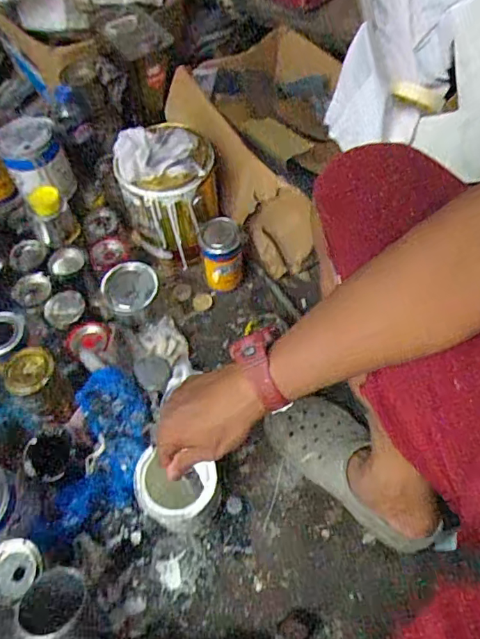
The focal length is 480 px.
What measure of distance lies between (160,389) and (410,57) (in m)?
0.686

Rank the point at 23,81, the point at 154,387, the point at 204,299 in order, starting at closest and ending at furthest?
1. the point at 154,387
2. the point at 204,299
3. the point at 23,81

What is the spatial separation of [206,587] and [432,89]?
2.717 ft

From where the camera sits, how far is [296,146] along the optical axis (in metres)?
0.881

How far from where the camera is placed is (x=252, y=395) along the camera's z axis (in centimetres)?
43.4

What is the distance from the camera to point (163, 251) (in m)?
0.885

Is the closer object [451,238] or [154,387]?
[451,238]

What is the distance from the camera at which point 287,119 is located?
117.1 cm

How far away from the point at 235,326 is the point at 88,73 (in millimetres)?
545

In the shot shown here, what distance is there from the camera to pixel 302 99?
1.155 metres

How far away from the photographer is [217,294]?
888 millimetres

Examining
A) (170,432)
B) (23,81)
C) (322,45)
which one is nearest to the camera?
(170,432)

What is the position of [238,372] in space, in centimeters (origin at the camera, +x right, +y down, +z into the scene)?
(-0.2, 4.9, 44.2)

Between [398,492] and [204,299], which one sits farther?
[204,299]

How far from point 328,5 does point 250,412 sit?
89.8 centimetres

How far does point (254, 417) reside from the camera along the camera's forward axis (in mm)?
444

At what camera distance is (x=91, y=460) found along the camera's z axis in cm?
71.3

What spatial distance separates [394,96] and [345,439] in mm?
508

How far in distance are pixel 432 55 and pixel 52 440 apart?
33.92 inches

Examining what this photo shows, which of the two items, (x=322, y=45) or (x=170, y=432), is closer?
(x=170, y=432)

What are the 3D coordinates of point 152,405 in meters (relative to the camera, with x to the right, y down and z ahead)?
(-0.140, 0.137, 0.761)

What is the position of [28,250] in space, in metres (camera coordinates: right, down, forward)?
(-0.390, -0.128, 0.883)

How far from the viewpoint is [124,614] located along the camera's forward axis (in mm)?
653
